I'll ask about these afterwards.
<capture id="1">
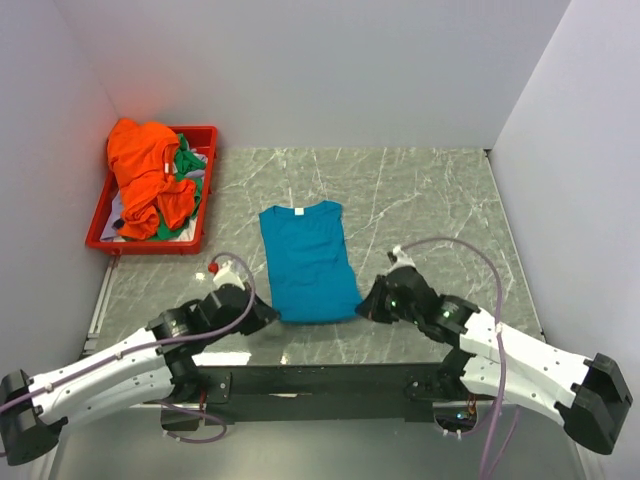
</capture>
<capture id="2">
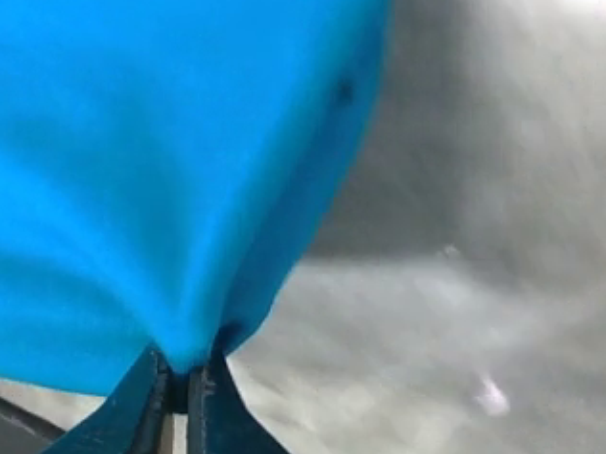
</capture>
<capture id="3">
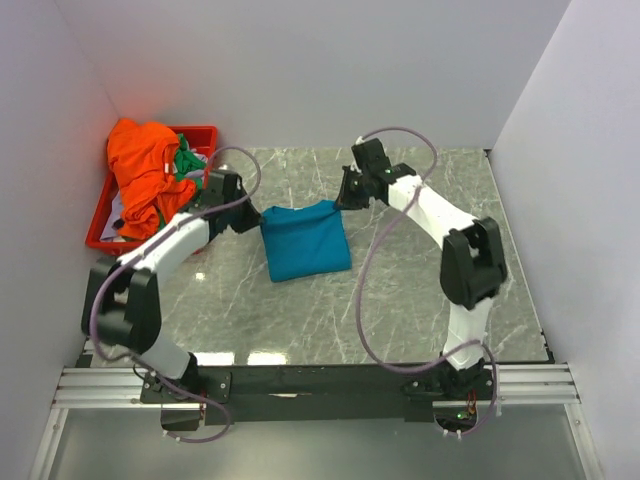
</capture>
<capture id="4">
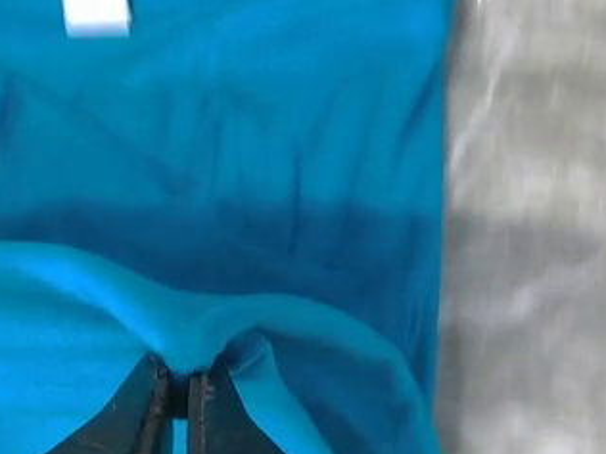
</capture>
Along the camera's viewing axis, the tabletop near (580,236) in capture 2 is 7.3 inches out.
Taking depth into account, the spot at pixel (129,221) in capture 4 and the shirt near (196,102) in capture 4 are 2.1 inches apart.
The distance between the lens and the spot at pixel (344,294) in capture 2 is 8.6 inches.
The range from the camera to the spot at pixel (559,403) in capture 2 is 7.7 inches.
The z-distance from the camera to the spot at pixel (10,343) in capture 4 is 7.1 inches.
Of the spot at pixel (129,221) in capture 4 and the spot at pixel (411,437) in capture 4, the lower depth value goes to the spot at pixel (411,437) in capture 4.
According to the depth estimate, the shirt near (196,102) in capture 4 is 10.0 inches from the camera.
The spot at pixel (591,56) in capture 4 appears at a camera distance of 8.5 inches.
